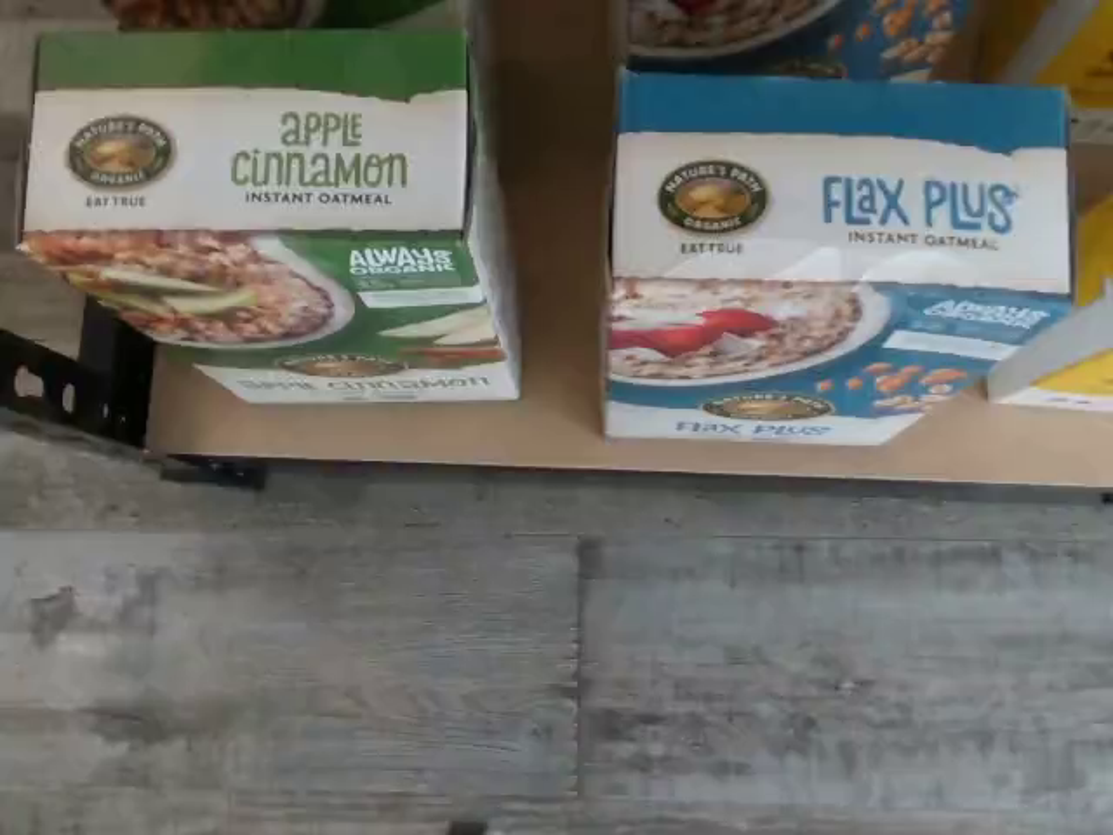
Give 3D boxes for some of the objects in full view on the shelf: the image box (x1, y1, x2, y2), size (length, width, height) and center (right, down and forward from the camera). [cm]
1. blue oatmeal box: [605, 73, 1071, 445], [12.0, 8.0, 20.6], [8.0, -3.9, 38.1] cm

